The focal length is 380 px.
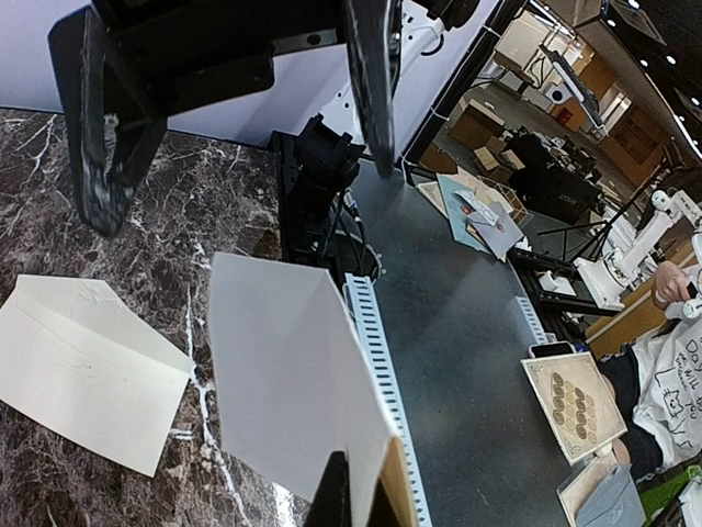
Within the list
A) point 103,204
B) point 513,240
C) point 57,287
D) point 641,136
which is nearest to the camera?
point 103,204

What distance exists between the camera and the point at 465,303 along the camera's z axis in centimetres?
59.3

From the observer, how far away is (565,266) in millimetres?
828

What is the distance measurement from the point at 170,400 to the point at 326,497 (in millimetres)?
303

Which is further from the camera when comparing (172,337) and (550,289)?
(550,289)

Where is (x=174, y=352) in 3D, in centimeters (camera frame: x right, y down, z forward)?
(-16.8, 8.8, 34.7)

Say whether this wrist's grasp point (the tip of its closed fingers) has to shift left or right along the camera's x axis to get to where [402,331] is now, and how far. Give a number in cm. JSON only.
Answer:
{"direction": "right", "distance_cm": 7.8}

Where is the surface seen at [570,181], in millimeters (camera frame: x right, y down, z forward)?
(2178, -794, 3070)

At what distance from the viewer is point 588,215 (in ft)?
11.48

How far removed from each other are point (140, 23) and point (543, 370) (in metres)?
0.66

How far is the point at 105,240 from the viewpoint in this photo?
0.39 meters

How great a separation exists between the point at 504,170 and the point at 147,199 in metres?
3.36

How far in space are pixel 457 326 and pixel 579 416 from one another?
0.28 meters

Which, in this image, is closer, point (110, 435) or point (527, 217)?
point (110, 435)

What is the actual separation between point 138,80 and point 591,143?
5.76 m

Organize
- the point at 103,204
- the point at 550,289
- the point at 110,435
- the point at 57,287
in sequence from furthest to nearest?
1. the point at 550,289
2. the point at 57,287
3. the point at 110,435
4. the point at 103,204

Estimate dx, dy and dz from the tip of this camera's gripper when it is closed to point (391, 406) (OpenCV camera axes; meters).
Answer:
(0.054, 0.109, 0.320)

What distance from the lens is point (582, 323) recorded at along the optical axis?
91.95 inches

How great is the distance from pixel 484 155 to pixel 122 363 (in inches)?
140.06

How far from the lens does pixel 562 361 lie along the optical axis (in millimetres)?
584

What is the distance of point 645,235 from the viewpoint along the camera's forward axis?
0.71m

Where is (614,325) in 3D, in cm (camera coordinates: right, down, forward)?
(173.8, 38.2, 194.4)

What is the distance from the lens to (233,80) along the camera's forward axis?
140 millimetres

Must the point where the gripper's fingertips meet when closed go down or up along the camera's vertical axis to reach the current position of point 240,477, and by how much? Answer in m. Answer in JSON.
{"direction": "down", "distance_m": 0.137}

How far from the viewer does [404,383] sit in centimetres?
44.0

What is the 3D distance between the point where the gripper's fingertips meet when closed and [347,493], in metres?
0.02
